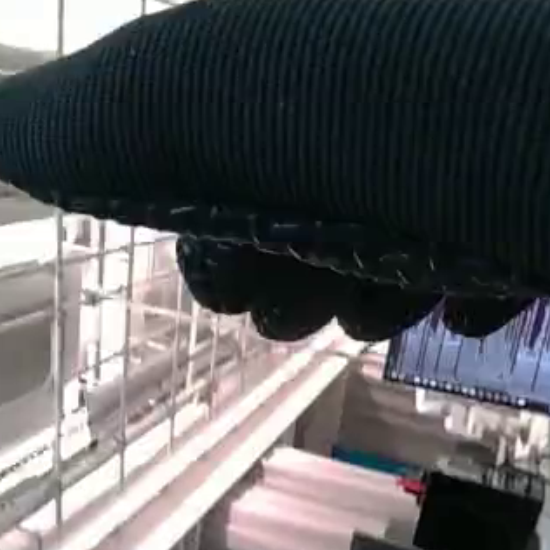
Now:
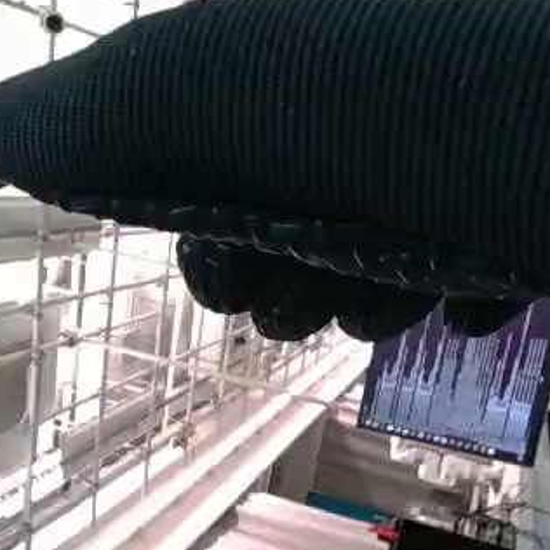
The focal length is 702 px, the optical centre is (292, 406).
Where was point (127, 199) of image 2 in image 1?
on the gripper
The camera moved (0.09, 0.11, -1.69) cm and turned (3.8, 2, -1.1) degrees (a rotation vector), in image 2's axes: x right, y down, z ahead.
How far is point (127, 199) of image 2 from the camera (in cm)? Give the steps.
Same point in image 1: it moves with the camera, so can't triangulate
Depth ≈ 7.3 cm
